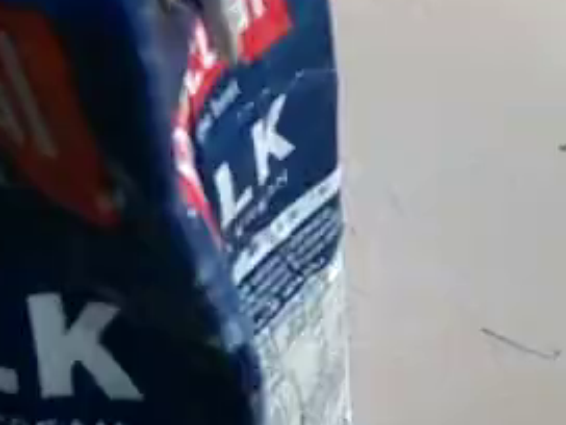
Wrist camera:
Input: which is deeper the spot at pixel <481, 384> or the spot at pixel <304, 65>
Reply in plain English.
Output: In terms of distance to the camera, between the spot at pixel <481, 384> and the spot at pixel <304, 65> the larger belongs to the spot at pixel <481, 384>.
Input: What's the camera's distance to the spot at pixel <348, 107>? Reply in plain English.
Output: The camera is separated from the spot at pixel <348, 107> by 31.9 centimeters.
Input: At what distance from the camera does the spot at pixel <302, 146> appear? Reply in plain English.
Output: Judging by eye, the spot at pixel <302, 146> is 11.3 centimeters from the camera.
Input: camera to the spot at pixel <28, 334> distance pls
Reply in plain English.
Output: The image puts the spot at pixel <28, 334> at a depth of 7.2 centimeters.
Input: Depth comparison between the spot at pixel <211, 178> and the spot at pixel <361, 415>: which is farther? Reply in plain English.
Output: From the camera's viewpoint, the farther of the spot at pixel <211, 178> and the spot at pixel <361, 415> is the spot at pixel <361, 415>.
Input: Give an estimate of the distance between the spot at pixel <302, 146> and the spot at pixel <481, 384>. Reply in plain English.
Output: The real-world distance between the spot at pixel <302, 146> and the spot at pixel <481, 384> is approximately 14.0 centimeters.
